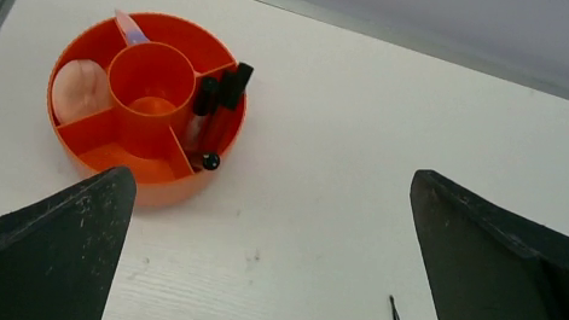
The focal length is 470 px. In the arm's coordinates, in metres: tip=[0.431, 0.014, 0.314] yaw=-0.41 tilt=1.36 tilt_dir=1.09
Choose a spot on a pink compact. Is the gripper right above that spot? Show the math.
Pink compact: at (80, 89)
Spot straight below the gripper: (183, 292)
Offset right in the picture ≈ -0.100 m
Offset up in the picture ≈ 0.132 m
Picture right, in the arm's axes = (cos(yaw), sin(yaw)) = (cos(-0.41), sin(-0.41)) = (0.917, -0.399)
Picture up, in the arm's axes = (-sin(yaw), cos(yaw)) = (0.399, 0.917)
Move = offset right × picture right + offset up × picture up = -0.100 × (0.917, -0.399) + 0.132 × (0.399, 0.917) = (-0.039, 0.161) m
New position = tip + move = (0.431, 0.014) + (-0.039, 0.161) = (0.392, 0.175) m
Length of the move = √((-0.039)² + 0.161²) = 0.166 m
Lined up (within 0.02 m)? 0.166 ≥ 0.02, so no
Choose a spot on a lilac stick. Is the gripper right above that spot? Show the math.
Lilac stick: at (129, 25)
Spot straight below the gripper: (183, 292)
Offset right in the picture ≈ -0.072 m
Offset up in the picture ≈ 0.191 m
Picture right, in the arm's axes = (cos(yaw), sin(yaw)) = (cos(-0.41), sin(-0.41)) = (0.917, -0.399)
Picture up, in the arm's axes = (-sin(yaw), cos(yaw)) = (0.399, 0.917)
Move = offset right × picture right + offset up × picture up = -0.072 × (0.917, -0.399) + 0.191 × (0.399, 0.917) = (0.010, 0.204) m
New position = tip + move = (0.431, 0.014) + (0.010, 0.204) = (0.441, 0.218) m
Length of the move = √(0.010² + 0.204²) = 0.204 m
Lined up (within 0.02 m)? 0.204 ≥ 0.02, so no
